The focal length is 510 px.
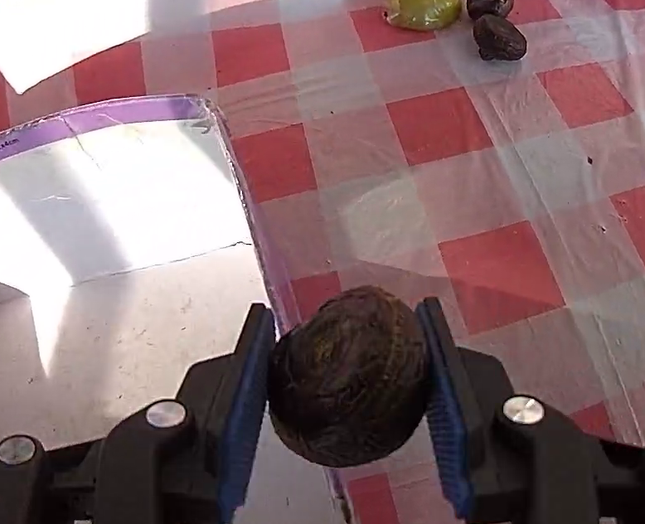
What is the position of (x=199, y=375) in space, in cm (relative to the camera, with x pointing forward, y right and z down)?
(9.9, -2.5, 2.3)

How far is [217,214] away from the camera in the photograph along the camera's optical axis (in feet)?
0.862

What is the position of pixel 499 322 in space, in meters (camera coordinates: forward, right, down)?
(0.253, 0.091, 0.033)

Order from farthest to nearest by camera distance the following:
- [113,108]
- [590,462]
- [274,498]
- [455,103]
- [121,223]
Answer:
1. [455,103]
2. [121,223]
3. [274,498]
4. [113,108]
5. [590,462]

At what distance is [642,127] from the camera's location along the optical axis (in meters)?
0.292

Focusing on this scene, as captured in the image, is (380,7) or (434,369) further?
(380,7)

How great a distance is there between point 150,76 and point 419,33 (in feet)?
0.692

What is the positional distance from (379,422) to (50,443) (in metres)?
0.240

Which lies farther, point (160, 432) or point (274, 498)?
point (274, 498)

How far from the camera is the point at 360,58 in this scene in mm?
352

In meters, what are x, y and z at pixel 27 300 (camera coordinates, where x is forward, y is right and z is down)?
(0.293, -0.191, 0.031)

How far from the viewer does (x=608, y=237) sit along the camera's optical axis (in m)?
0.263

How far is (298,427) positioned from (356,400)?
14 mm

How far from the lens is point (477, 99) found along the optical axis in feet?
1.053

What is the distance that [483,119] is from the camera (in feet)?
1.025

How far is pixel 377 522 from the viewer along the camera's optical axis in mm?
219

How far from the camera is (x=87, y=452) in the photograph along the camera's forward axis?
0.080 metres

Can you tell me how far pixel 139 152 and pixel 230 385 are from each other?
0.158 meters

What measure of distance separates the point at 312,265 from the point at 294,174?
64 millimetres

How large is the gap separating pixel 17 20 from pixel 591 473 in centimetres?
42.2

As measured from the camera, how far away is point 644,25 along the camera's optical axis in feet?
1.105

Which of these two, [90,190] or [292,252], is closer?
[90,190]

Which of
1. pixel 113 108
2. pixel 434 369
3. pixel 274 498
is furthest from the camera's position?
pixel 274 498
